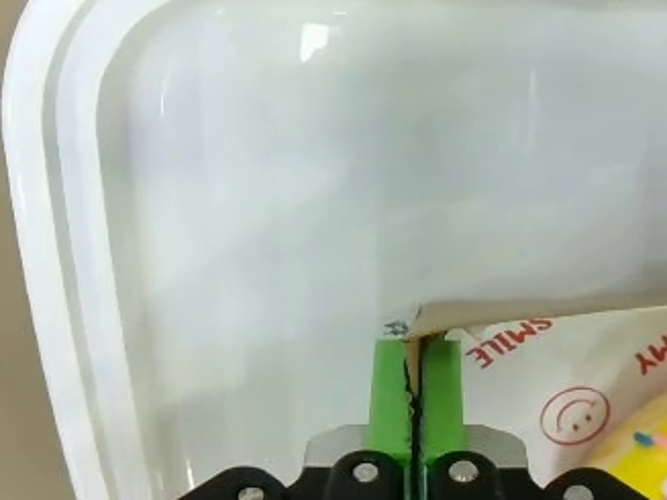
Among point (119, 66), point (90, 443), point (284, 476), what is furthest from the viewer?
point (284, 476)

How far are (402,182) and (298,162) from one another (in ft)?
0.071

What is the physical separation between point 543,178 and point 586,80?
0.074 feet

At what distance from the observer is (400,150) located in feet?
0.486

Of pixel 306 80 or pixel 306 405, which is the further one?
pixel 306 405

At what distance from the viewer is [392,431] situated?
11.7 cm

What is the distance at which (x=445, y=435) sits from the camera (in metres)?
0.114

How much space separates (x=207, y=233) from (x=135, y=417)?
0.046 m

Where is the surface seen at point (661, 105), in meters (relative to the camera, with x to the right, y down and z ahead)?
(0.068, -0.029, 0.141)

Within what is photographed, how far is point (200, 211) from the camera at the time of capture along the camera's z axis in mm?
155

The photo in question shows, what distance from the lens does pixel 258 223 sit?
0.156 metres

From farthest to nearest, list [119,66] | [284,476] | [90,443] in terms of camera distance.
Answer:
1. [284,476]
2. [90,443]
3. [119,66]

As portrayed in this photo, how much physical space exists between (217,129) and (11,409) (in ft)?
0.345

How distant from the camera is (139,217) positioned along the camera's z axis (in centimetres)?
15.3

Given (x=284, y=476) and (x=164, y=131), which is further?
(x=284, y=476)

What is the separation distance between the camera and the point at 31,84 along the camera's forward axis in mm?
128

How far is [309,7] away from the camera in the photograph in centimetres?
13.6

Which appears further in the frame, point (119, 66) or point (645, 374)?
point (645, 374)

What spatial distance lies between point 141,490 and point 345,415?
0.053 metres

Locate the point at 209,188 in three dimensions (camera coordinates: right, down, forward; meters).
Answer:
(-0.026, -0.013, 0.153)

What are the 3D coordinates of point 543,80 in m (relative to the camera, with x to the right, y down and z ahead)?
(0.042, -0.033, 0.140)

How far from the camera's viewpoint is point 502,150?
14.7cm

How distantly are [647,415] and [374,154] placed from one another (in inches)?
3.46
